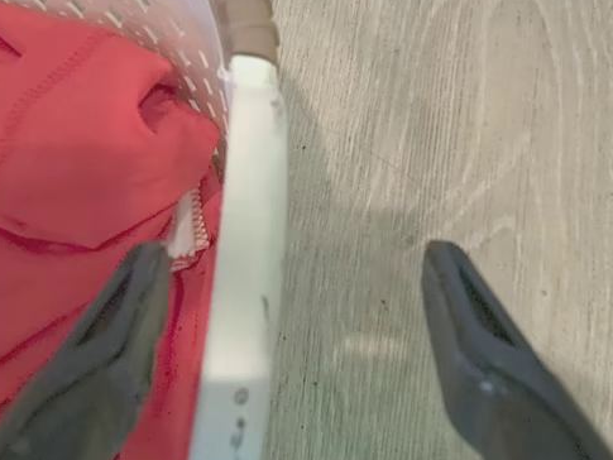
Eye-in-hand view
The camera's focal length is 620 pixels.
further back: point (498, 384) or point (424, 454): Point (424, 454)
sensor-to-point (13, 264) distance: 8 inches
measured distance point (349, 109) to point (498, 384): 8 inches
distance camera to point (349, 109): 11 inches
